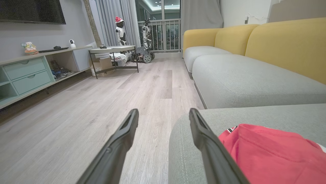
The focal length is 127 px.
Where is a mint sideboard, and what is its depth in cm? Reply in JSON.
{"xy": [25, 71], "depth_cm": 123.4}
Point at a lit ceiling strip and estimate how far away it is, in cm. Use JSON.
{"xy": [155, 8], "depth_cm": 353.2}
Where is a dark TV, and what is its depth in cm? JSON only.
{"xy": [30, 11], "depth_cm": 151.7}
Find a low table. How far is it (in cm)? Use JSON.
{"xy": [112, 49], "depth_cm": 201.1}
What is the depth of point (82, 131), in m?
0.92
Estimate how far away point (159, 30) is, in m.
3.67
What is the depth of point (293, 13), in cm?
119.4
